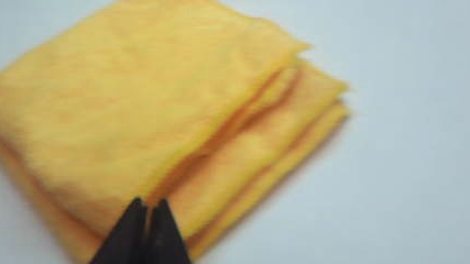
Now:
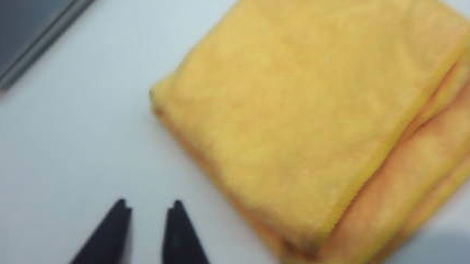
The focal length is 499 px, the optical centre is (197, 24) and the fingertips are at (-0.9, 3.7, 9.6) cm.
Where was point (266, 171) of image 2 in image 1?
[80, 153]
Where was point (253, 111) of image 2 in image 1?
[80, 101]
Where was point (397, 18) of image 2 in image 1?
[236, 33]
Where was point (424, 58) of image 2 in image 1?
[255, 61]
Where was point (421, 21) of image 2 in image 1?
[255, 36]
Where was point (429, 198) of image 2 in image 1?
[251, 188]
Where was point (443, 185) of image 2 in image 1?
[265, 176]
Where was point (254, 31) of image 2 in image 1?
[99, 39]
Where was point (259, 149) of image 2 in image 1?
[77, 133]
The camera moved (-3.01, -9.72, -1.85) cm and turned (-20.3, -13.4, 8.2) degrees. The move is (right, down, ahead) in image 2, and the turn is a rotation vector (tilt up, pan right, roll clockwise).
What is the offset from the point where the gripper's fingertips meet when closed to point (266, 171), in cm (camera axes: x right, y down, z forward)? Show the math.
In image 1: (80, 153)
Lens distortion: small
Corrected for the turn = (80, 153) rotated by (20.3, 13.4, -8.2) degrees = (207, -22)
Disparity in y = -22 - 171 = -193 px
Pixels from centre = -22 - 24 = -46 px
Depth = (focal length * move down - pixels from centre * move ahead) / disparity = (499 * (-9.72) - (-46) * (-1.85)) / (-193) = (-4850.28 - 85.1) / (-193) = -4935.38 / (-193) = 25.6 cm
Right of the camera = (x - centre x) * depth / focal length = (266 - 197) * 25.6 / 499 = 3.5 cm
Down from the camera = (y - centre y) * depth / focal length = (171 - 24) * 25.6 / 499 = 7.5 cm
Offset = (right, down, depth) - fingertips = (3.5, 7.5, 25.6) - (-0.9, 3.7, 9.6) = (4.4, 3.8, 16.0) cm
Between the fingers? no
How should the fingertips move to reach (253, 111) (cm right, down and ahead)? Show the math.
In image 1: (80, 101)
Lens distortion: small
Corrected for the turn = (80, 101) rotated by (20.3, 13.4, -8.2) degrees = (198, -70)
Disparity in y = -70 - 111 = -181 px
Pixels from centre = -70 - 24 = -94 px
Depth = (focal length * move down - pixels from centre * move ahead) / disparity = (499 * (-9.72) - (-94) * (-1.85)) / (-181) = (-4850.28 - 173.9) / (-181) = -5024.18 / (-181) = 27.8 cm
Right of the camera = (x - centre x) * depth / focal length = (253 - 197) * 27.8 / 499 = 3.1 cm
Down from the camera = (y - centre y) * depth / focal length = (111 - 24) * 27.8 / 499 = 4.8 cm
Offset = (right, down, depth) - fingertips = (3.1, 4.8, 27.8) - (-0.9, 3.7, 9.6) = (4.0, 1.1, 18.2) cm
Between the fingers? no
